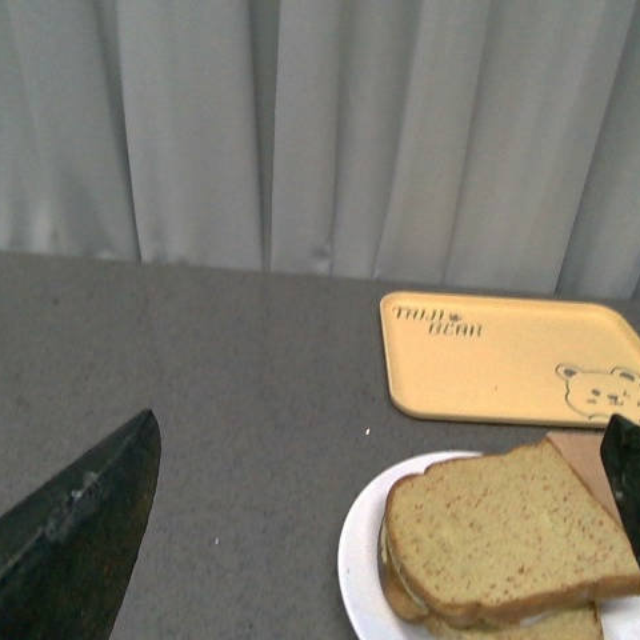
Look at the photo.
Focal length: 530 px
In the camera picture, the jaws need to travel toward the plate at 368,620 by going down.
Along the tool axis, the plate at 368,620 sits beyond the tool tip by 10.8cm.
